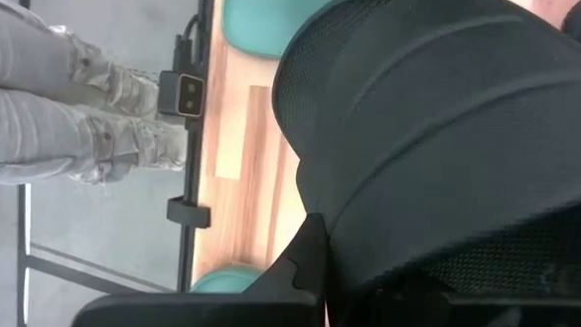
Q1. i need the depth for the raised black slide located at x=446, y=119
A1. 2.8 inches

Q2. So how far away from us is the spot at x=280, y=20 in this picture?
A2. 12.8 inches

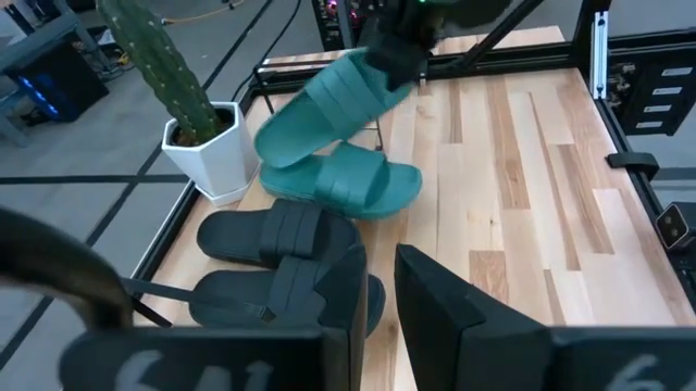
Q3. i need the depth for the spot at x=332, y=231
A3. 18.2 inches

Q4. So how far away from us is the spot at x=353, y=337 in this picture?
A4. 2.5 inches

